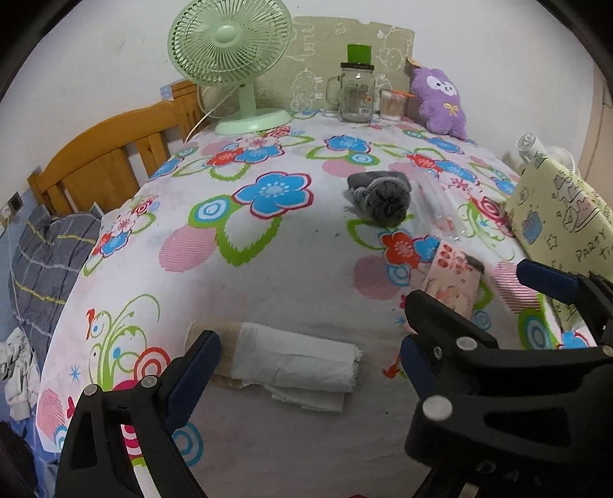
[INFO] real distance the rolled white cloth located at (295, 364) to the grey drawstring pouch located at (383, 195): 0.136 meters
[INFO] estimated depth of the spot at pixel (320, 119): 0.448 meters
[INFO] farther object (the grey drawstring pouch located at (383, 195) | the rolled white cloth located at (295, 364)): the grey drawstring pouch
[INFO] the flower-print counter located at (268, 276) → the spot at pixel (445, 212) length: 0.163 meters
[INFO] depth of the flower-print counter located at (268, 276): 0.159 meters
